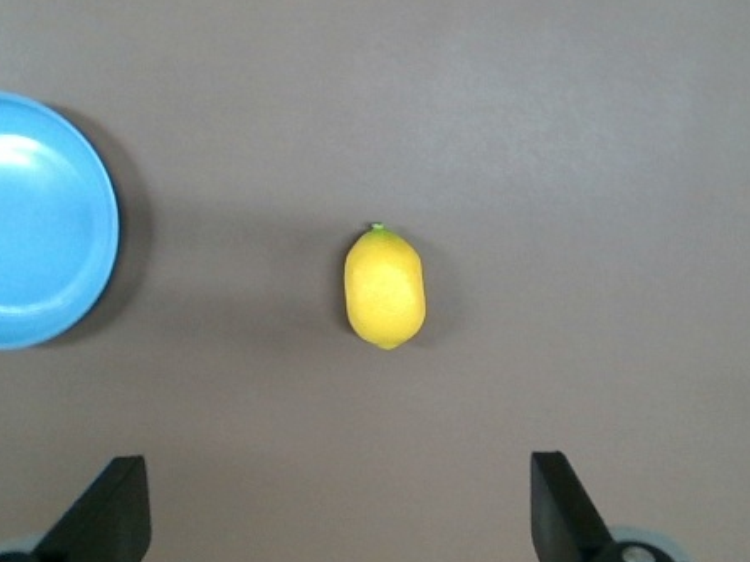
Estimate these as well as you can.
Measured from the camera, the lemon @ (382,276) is 46 centimetres away.
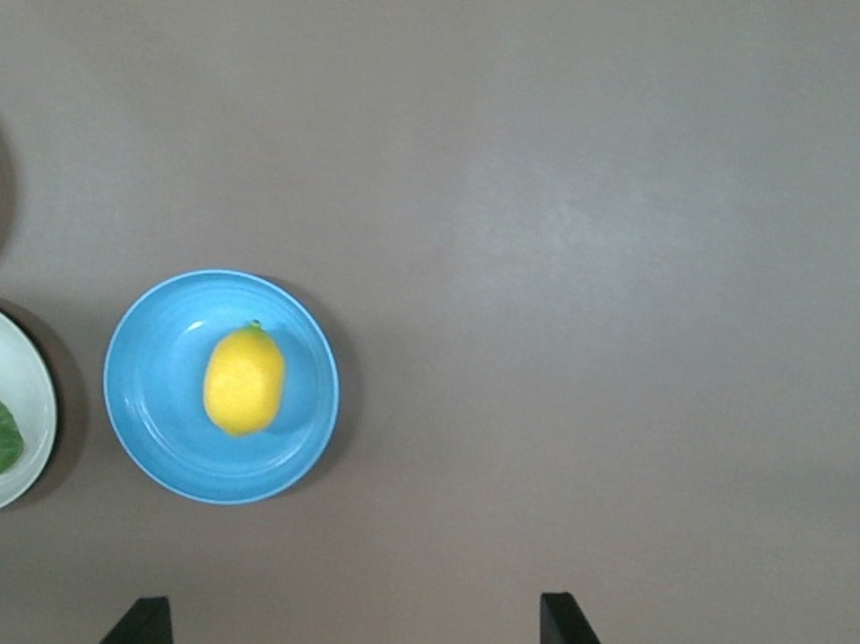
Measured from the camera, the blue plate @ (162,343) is 53 centimetres away.
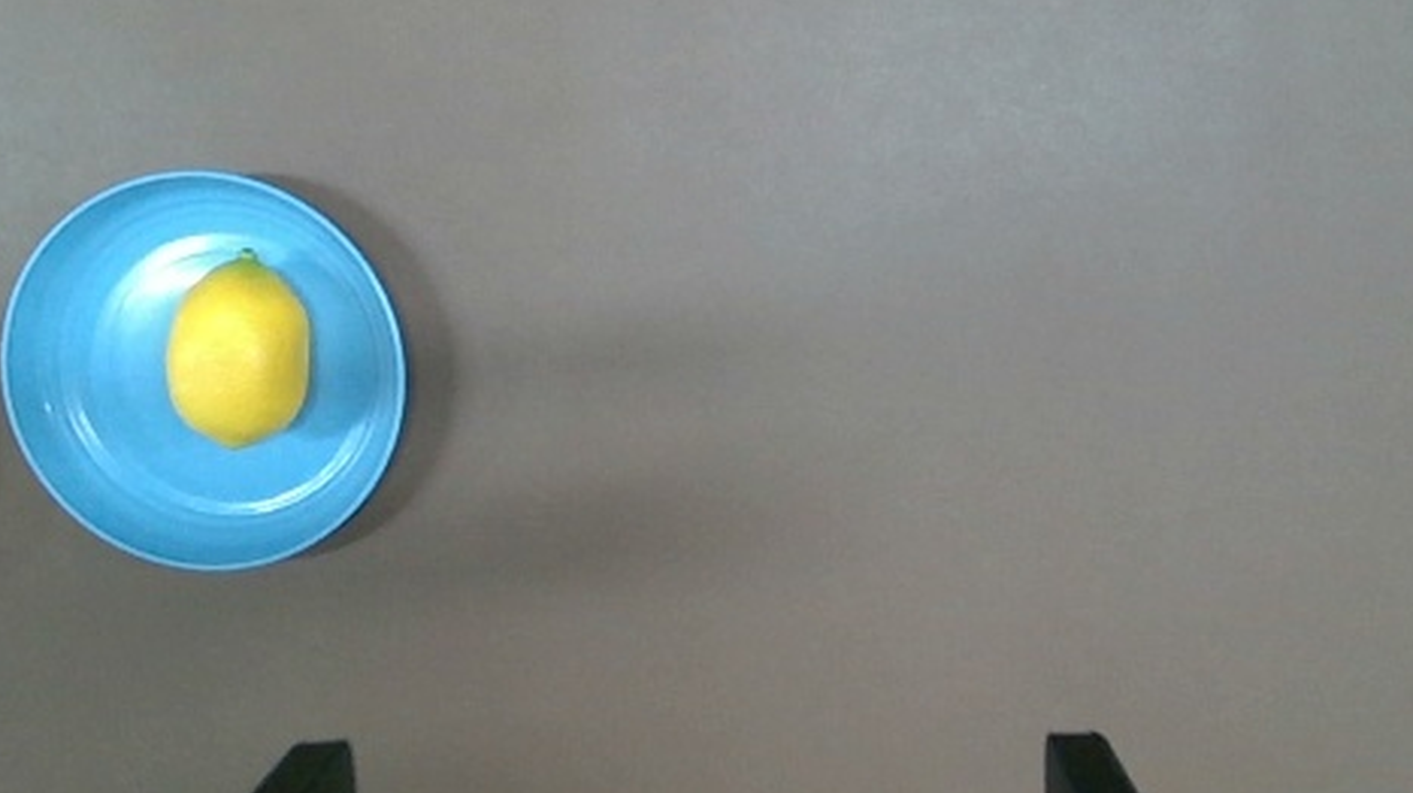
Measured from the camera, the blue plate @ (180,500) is 59 centimetres away.
